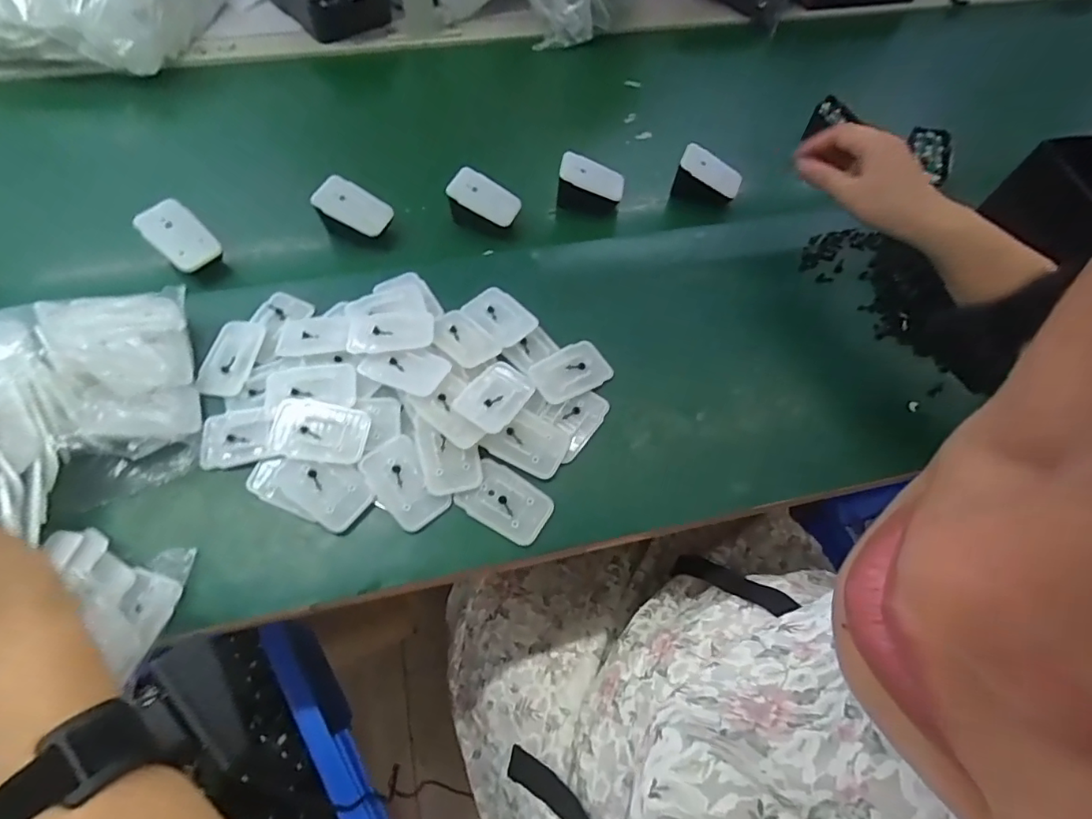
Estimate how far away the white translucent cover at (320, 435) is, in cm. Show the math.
Edge pixels: (272, 423), (366, 440)
Physical size: about 7.4 cm
Apparent size = sqrt((366 - 272)^2 + (440 - 423)^2) = 96 px
Focal length: about 530 px
Depth = focal length * physical size / apparent size = 530 * 7.4 / 96 = 40.9 cm
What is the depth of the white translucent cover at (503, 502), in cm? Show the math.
Edge pixels: (455, 493), (529, 545)
Physical size: about 6.9 cm
Apparent size = sqrt((529 - 455)^2 + (545 - 493)^2) = 90 px
Depth = focal length * physical size / apparent size = 530 * 6.9 / 90 = 40.6 cm
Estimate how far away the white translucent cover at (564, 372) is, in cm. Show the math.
Edge pixels: (538, 391), (602, 355)
Physical size: about 6.4 cm
Apparent size = sqrt((602 - 538)^2 + (391 - 355)^2) = 73 px
Depth = focal length * physical size / apparent size = 530 * 6.4 / 73 = 46.5 cm
